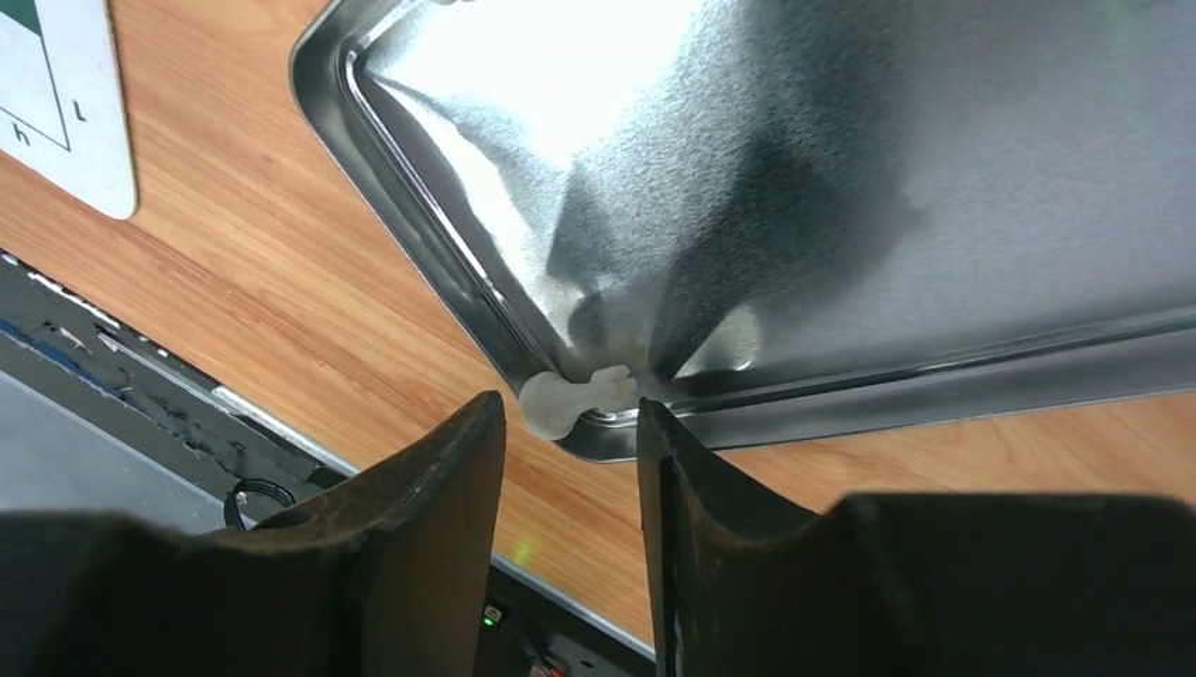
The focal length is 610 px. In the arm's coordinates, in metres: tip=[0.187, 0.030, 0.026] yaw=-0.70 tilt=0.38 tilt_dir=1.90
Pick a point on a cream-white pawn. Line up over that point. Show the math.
Cream-white pawn: pixel (554, 401)
Going straight down, the gripper lands at: (569, 404)
Gap right in the image ≈ -0.003 m
Gap up in the image ≈ 0.001 m
Image right, in the arm's axes = (cos(yaw), sin(yaw)) = (cos(-0.70), sin(-0.70)) = (0.765, -0.644)
Image up, in the arm's axes = (-sin(yaw), cos(yaw)) = (0.644, 0.765)
Move = gap right · image right + gap up · image up = -0.003 · (0.765, -0.644) + 0.001 · (0.644, 0.765) = (-0.002, 0.003) m
New position = tip + move = (0.187, 0.030) + (-0.002, 0.003) = (0.185, 0.033) m
Distance to move = √((-0.002)² + 0.003²) = 0.004 m
Lined up to begin with (within 0.02 m)? 0.004 < 0.02, so yes
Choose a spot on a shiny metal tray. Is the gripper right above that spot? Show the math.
Shiny metal tray: pixel (824, 205)
Going straight down, the gripper lands at: (569, 404)
Gap right in the image ≈ 0.047 m
Gap up in the image ≈ 0.057 m
Image right, in the arm's axes = (cos(yaw), sin(yaw)) = (cos(-0.70), sin(-0.70)) = (0.765, -0.644)
Image up, in the arm's axes = (-sin(yaw), cos(yaw)) = (0.644, 0.765)
Move = gap right · image right + gap up · image up = 0.047 · (0.765, -0.644) + 0.057 · (0.644, 0.765) = (0.073, 0.013) m
New position = tip + move = (0.187, 0.030) + (0.073, 0.013) = (0.260, 0.043) m
Distance to move = √(0.073² + 0.013²) = 0.074 m
Lined up (within 0.02 m)? 0.074 ≥ 0.02, so no
